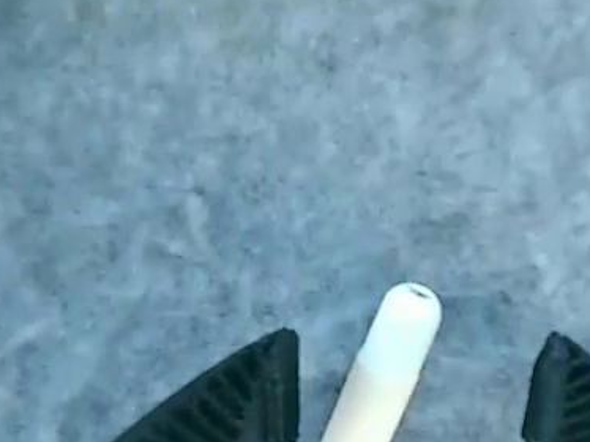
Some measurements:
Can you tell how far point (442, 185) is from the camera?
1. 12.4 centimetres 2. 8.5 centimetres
1.

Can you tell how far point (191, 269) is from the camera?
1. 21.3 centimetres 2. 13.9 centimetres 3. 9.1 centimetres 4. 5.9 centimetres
2.

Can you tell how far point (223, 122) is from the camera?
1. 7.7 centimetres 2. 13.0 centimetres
2.

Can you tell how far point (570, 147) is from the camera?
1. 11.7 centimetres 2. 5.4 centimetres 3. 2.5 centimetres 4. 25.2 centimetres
1.

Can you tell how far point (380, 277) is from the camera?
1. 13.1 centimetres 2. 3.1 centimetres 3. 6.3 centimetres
1.

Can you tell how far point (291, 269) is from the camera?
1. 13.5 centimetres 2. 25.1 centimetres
1.

